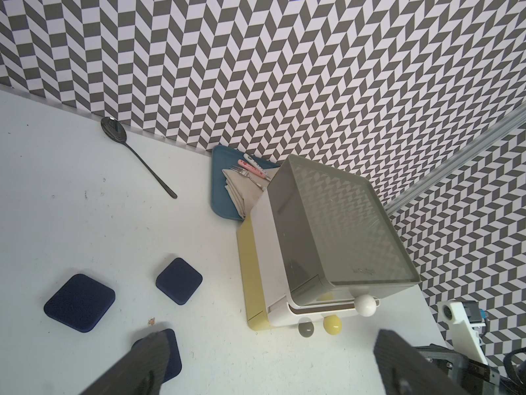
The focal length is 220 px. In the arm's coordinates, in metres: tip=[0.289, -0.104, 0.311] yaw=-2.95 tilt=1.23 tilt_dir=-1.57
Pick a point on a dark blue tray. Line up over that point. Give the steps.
Dark blue tray: pixel (221, 202)
Spot straight below the gripper: (156, 390)
Error right in the image: about 0.047 m
Error up in the image: about 0.318 m
Image right, in the arm's axes = (cos(yaw), sin(yaw)) = (cos(-2.95), sin(-2.95)) = (-0.982, -0.190)
Image up, in the arm's axes = (-sin(yaw), cos(yaw)) = (0.190, -0.982)
Move = error right * image right + error up * image up = 0.047 * (-0.982, -0.190) + 0.318 * (0.190, -0.982) = (0.014, -0.321) m
New position = tip + move = (0.289, -0.104) + (0.014, -0.321) = (0.303, -0.425) m
Distance to move = sqrt(0.014^2 + (-0.321)^2) = 0.321 m
Lined up before moving (within 0.02 m)? 0.321 >= 0.02, so no
